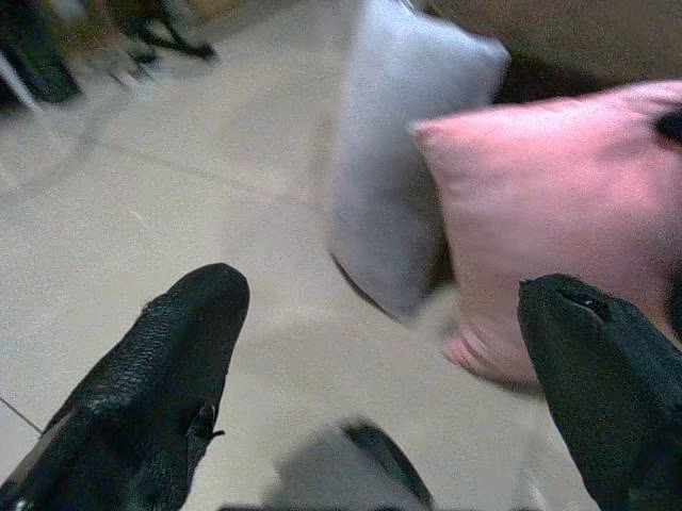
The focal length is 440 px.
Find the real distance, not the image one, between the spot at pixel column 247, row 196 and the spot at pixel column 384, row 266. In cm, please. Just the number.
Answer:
41.6
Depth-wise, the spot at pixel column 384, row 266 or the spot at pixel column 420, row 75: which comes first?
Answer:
spot at pixel column 420, row 75
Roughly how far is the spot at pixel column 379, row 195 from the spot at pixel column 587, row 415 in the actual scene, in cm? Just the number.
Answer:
51.5
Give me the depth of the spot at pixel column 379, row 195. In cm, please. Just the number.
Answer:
58.2
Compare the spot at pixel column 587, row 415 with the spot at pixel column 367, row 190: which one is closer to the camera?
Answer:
spot at pixel column 587, row 415
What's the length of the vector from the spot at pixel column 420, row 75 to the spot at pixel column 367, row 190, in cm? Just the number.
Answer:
16.5
